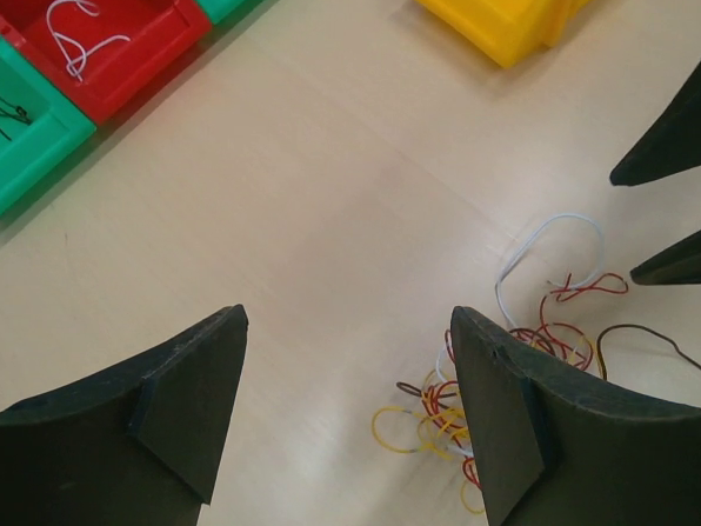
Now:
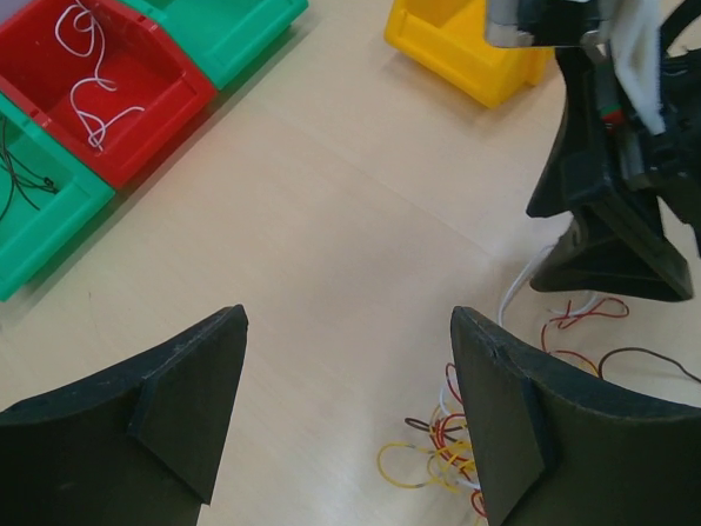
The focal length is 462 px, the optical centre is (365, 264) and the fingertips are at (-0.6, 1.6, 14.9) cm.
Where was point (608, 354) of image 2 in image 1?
[606, 330]
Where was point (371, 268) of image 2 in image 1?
[369, 230]
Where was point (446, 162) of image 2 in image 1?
[453, 123]
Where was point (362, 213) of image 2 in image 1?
[363, 171]
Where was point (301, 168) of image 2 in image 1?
[300, 118]
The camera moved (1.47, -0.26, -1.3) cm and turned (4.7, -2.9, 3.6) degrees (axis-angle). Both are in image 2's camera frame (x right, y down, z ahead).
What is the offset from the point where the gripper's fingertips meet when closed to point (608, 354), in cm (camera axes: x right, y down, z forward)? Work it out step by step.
Match in image 1: (606, 330)
Lens distortion: small
Without the rotation = (606, 330) rotated by (-4.7, 2.9, -3.6) degrees = (645, 355)
Shift in x = 645 - 608 = 37 px
Pixels from centre = 645 - 365 = 280 px
Depth = (focal length · move right - pixels from centre · move ahead) / shift = (462 · 1.47 - 280 · (-1.3)) / 37 = (679.14 - (-364)) / 37 = 1043.14 / 37 = 28.2 cm
Right of the camera ≈ 15.0 cm
Down from the camera ≈ 5.6 cm
From the fingertips = (right, down, depth) - fingertips = (15.0, 5.6, 28.2) - (-0.6, 1.6, 14.9) = (15.6, 4.0, 13.3) cm
Between the fingers? no
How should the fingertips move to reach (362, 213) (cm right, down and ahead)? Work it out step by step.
Match in image 1: (363, 171)
Lens distortion: small
Without the rotation = (363, 171) rotated by (-4.7, 2.9, -3.6) degrees = (382, 209)
Shift in x = 382 - 362 = 20 px
Pixels from centre = 382 - 365 = 17 px
Depth = (focal length · move right - pixels from centre · move ahead) / shift = (462 · 1.47 - 17 · (-1.3)) / 20 = (679.14 - (-22.1)) / 20 = 701.24 / 20 = 35.1 cm
Right of the camera = (x - centre x) · depth / focal length = (362 - 365) · 35.1 / 462 = -0.2 cm
Down from the camera = (y - centre y) · depth / focal length = (213 - 264) · 35.1 / 462 = -3.9 cm
From the fingertips = (right, down, depth) - fingertips = (-0.2, -3.9, 35.1) - (-0.6, 1.6, 14.9) = (0.4, -5.5, 20.2) cm
Between the fingers? no
